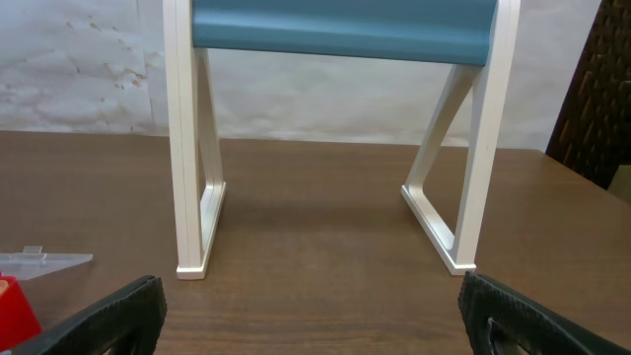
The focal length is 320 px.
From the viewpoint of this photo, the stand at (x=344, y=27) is 0.272 metres away.
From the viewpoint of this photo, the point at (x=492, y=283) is 0.087 metres away.
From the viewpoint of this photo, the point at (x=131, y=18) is 0.514 metres away.
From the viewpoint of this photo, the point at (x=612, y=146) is 0.730 metres away.
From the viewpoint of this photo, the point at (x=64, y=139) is 0.560 metres away.
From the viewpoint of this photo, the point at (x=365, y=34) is 0.274 metres away.
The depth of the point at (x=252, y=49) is 0.272 metres.
